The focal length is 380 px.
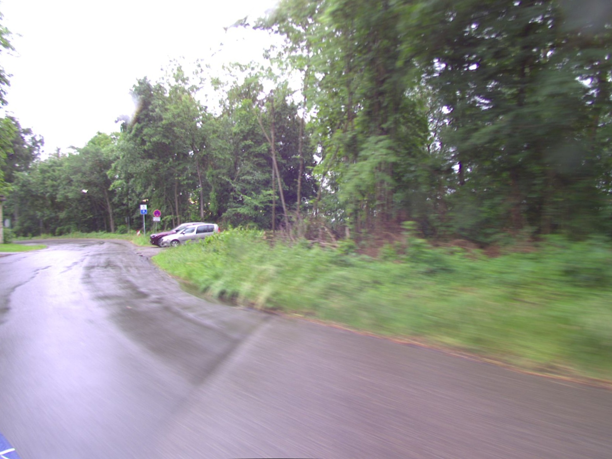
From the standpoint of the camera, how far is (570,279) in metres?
5.88

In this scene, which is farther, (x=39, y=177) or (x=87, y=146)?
(x=87, y=146)

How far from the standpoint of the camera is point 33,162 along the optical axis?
68181 mm

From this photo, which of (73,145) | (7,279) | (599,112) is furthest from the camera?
(73,145)

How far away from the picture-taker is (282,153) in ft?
140

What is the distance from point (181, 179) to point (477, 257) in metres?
40.0

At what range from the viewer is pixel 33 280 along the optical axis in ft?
40.1

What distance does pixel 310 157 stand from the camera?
43.6 metres

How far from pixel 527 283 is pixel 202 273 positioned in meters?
7.85

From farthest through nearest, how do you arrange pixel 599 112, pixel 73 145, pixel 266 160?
pixel 73 145 → pixel 266 160 → pixel 599 112

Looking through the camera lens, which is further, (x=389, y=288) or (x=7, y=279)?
(x=7, y=279)

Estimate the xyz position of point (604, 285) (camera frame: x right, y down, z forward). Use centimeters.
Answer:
(404, 73, 550)

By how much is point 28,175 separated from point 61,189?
1873cm

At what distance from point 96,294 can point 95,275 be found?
4.99m

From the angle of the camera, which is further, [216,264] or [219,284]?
[216,264]

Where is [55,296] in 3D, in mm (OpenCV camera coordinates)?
(-6184, 1608, 8999)

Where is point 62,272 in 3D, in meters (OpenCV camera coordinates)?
(-9.56, 1.64, 14.35)

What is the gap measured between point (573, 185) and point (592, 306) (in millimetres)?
6023

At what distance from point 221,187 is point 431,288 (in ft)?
137

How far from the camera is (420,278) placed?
25.4 ft

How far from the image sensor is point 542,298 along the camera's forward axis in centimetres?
579

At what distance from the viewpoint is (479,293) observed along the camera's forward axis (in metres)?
6.43

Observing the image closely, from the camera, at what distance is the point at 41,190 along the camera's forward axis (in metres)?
63.6
